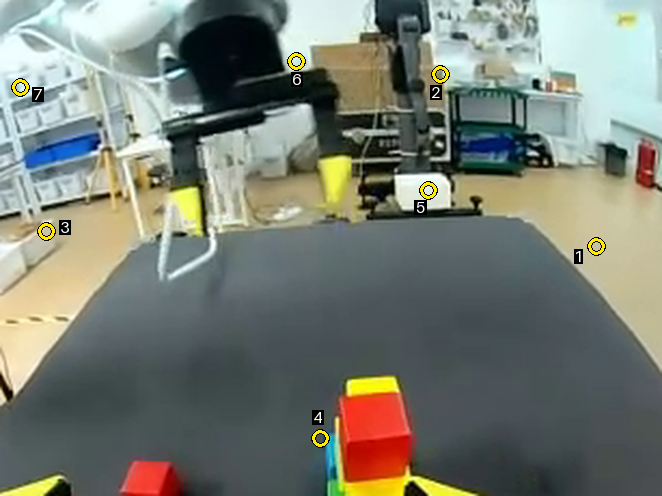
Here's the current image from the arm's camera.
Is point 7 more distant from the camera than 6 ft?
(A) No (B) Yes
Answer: B
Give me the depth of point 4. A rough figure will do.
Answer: 1 ft
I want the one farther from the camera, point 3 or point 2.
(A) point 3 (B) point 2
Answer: B
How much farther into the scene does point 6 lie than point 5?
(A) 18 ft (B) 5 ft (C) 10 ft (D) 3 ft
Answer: B
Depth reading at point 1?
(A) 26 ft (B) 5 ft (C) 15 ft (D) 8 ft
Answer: D
